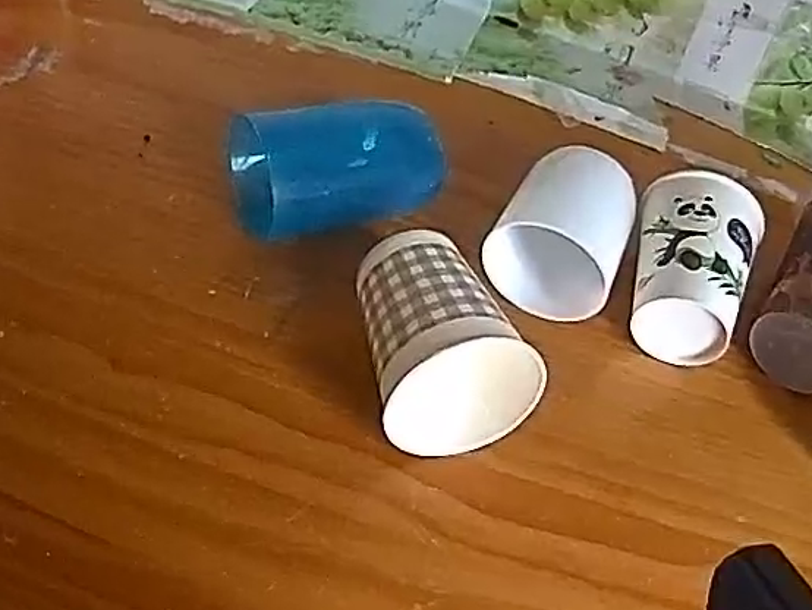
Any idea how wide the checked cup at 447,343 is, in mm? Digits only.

60

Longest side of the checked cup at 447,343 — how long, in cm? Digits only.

10.1

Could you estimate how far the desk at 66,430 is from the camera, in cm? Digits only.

37.4

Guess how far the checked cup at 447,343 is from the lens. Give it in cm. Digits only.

34.7

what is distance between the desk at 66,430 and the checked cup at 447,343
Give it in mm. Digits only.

166

